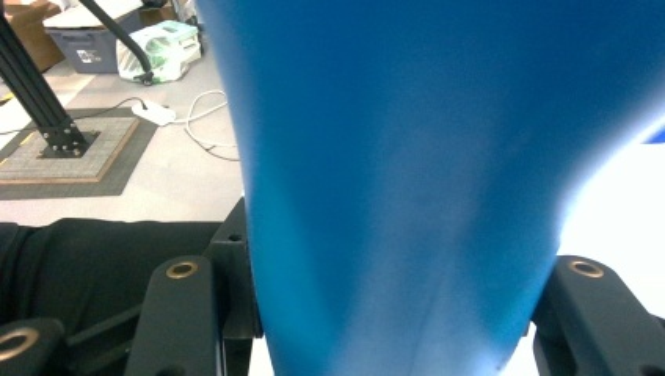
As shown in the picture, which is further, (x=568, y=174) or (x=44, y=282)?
(x=44, y=282)

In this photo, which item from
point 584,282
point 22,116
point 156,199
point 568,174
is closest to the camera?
point 568,174

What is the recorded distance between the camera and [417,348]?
66 mm

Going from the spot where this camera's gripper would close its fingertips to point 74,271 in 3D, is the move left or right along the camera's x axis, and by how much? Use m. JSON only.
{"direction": "left", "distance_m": 0.250}

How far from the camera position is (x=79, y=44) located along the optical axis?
230.3 cm

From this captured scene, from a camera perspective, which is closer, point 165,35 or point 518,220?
point 518,220

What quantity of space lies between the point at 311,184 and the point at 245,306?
4.4 cm

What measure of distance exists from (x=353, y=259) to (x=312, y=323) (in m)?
0.020

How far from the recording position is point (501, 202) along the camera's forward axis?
0.160 feet

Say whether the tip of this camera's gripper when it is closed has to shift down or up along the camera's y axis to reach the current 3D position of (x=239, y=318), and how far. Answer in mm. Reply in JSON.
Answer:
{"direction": "down", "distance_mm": 24}

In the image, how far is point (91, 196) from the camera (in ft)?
4.714

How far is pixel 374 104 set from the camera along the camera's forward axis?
0.135 ft

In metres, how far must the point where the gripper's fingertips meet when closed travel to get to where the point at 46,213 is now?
1.744

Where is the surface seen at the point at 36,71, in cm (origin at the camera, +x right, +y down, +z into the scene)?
(-128.2, -50.7, 147.2)

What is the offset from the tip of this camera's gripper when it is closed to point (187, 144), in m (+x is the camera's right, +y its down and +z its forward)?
(-0.715, -0.217, 1.549)

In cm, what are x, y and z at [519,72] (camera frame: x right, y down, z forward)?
(2.1, -1.3, 3.9)

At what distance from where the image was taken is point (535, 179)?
47mm

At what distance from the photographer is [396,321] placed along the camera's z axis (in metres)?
0.062

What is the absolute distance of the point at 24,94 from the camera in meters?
1.459

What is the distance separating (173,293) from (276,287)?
0.80 inches

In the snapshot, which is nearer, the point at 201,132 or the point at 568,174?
the point at 568,174

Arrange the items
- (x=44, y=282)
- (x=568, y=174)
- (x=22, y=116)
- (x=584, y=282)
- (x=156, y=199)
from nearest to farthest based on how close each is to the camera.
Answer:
(x=568, y=174), (x=584, y=282), (x=44, y=282), (x=156, y=199), (x=22, y=116)

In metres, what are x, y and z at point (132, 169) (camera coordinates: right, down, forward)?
(-0.912, -0.082, 1.551)

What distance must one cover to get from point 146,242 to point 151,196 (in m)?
1.184

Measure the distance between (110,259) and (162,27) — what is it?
2701mm

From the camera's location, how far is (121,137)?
170.7 cm

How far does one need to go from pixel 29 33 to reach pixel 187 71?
1.140 metres
